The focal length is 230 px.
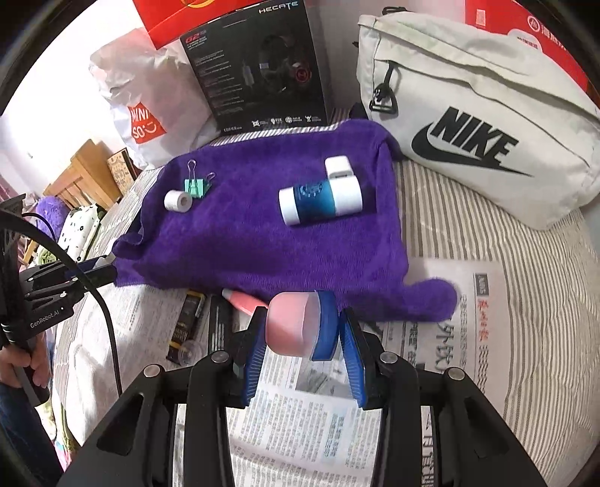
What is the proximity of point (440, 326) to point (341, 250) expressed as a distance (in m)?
0.110

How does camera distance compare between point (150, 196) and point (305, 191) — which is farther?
point (150, 196)

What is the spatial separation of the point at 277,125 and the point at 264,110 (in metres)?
0.037

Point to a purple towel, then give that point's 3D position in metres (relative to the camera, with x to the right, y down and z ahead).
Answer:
(270,239), at (-0.034, -0.015, 0.228)

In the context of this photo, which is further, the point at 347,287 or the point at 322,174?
the point at 322,174

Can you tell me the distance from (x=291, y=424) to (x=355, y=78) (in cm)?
48.2

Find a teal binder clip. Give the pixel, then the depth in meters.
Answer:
[195,186], 0.285 meters

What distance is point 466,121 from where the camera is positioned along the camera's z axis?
0.159 m

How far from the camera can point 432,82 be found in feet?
0.528

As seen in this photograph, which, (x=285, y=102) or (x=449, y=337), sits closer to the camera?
(x=449, y=337)

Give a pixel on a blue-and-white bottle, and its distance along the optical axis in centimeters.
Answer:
(320, 200), 20.3 centimeters

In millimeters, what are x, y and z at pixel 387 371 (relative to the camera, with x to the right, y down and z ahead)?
(28, 40, 69)

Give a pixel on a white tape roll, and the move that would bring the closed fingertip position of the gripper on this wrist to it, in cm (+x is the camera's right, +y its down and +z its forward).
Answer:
(178, 201), offset (-16.7, -10.7, 13.6)

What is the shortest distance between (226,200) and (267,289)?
0.158 meters

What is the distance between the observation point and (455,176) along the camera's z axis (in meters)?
0.216

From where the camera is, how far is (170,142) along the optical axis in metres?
0.337

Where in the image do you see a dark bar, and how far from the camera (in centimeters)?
[187, 322], 19.2 centimeters

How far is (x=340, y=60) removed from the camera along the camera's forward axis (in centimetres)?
28.9

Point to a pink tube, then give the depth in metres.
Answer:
(243, 301), 0.185 metres

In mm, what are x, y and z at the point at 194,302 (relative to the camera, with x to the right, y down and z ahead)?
(-107, 46, 203)

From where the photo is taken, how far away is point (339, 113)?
362mm

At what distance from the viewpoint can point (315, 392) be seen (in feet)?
0.496

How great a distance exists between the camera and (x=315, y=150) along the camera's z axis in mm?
275
